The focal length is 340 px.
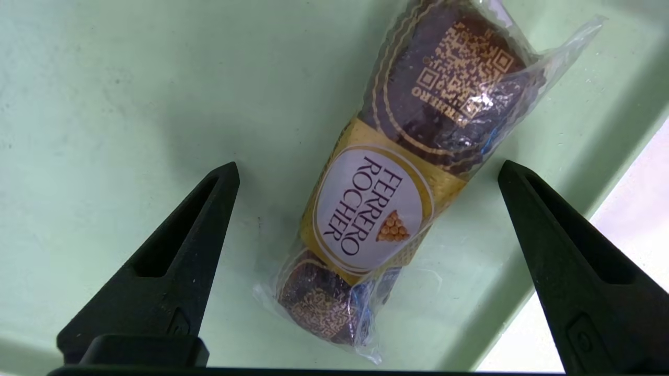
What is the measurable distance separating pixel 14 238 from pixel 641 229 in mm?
255

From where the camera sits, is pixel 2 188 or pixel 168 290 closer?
pixel 168 290

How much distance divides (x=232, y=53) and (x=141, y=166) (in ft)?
0.18

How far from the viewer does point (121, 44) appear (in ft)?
0.36

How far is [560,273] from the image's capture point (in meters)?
0.08

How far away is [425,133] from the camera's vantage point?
0.08m

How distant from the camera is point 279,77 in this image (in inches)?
4.39

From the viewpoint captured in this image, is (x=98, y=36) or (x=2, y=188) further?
(x=2, y=188)

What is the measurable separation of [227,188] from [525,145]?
0.333 ft

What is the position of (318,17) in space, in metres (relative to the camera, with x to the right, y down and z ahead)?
(-0.006, -0.053, 0.104)

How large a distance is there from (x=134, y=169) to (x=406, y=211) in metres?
0.10

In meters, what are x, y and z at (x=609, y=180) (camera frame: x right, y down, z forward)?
(0.093, -0.003, 0.115)

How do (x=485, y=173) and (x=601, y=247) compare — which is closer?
(x=601, y=247)

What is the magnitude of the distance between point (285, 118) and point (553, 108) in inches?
3.54

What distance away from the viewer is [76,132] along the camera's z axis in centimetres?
12.2

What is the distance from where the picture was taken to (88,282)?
150mm

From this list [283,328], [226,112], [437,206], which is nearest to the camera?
[437,206]

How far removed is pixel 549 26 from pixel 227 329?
0.17 metres

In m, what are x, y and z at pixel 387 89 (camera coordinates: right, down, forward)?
(0.013, -0.026, 0.088)

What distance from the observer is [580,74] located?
107mm

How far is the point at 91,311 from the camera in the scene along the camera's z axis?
0.208 feet

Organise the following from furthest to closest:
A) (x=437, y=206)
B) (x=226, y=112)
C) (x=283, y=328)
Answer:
(x=283, y=328)
(x=226, y=112)
(x=437, y=206)

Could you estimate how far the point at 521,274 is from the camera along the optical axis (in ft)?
0.45
